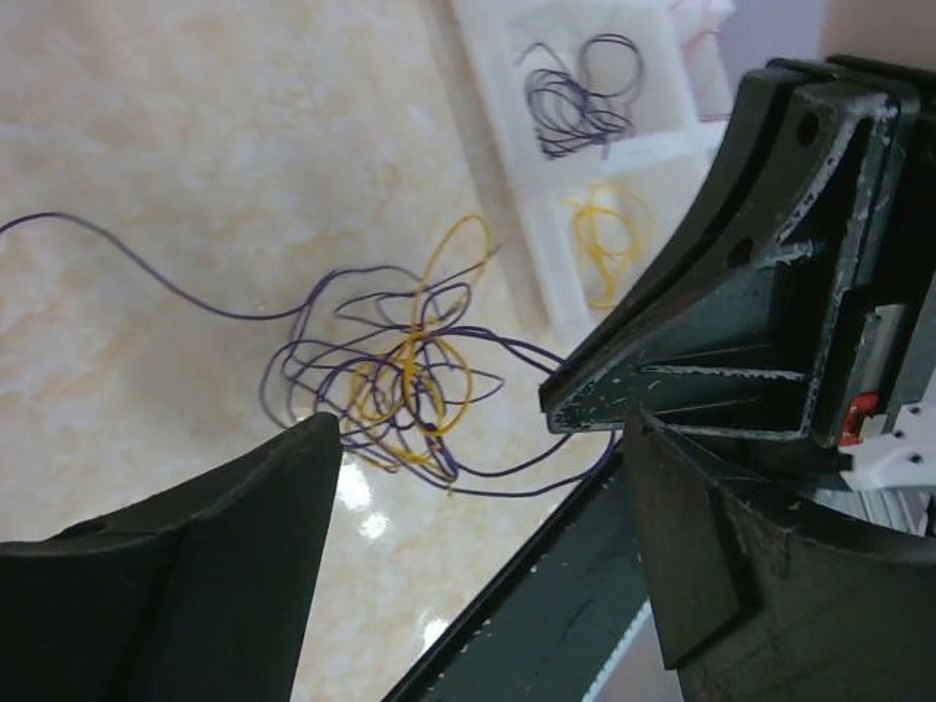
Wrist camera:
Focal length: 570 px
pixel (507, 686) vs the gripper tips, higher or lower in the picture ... Lower.
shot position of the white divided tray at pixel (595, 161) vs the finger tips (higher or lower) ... Higher.
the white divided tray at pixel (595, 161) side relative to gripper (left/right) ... Right.
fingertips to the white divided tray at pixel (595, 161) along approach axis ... 11 in.
